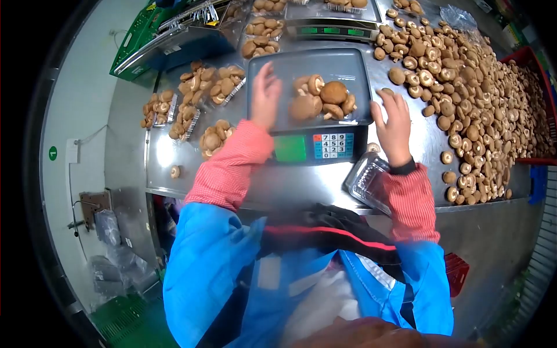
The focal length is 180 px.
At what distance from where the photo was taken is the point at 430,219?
271 millimetres

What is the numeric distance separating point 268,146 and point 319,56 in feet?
0.937

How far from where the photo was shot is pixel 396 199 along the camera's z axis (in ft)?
0.995

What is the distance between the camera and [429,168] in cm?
49.5

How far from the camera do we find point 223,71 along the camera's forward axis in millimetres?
516

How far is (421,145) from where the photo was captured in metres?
0.504

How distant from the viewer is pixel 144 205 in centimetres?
65.7

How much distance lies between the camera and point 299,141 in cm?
48.2

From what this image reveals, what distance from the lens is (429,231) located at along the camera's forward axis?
10.72 inches

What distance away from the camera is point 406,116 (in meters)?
0.277

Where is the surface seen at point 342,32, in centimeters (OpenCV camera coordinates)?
(15.3, -48.8, 46.1)

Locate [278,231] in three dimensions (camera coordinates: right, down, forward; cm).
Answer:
(-2.9, 8.7, 25.7)

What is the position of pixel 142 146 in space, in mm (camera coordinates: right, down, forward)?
(-792, -135, 640)
